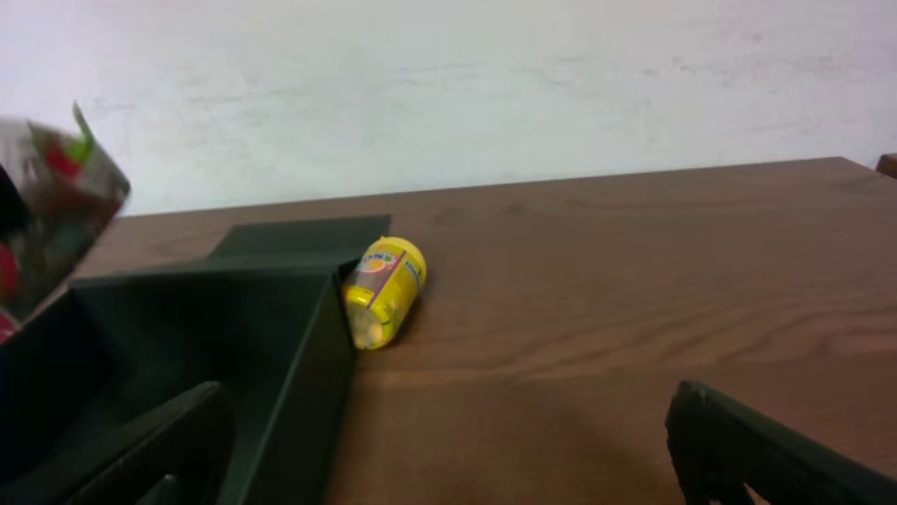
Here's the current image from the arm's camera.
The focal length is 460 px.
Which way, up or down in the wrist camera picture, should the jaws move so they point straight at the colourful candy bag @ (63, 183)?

up

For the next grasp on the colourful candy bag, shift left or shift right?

left

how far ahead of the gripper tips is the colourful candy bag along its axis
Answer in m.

0.129

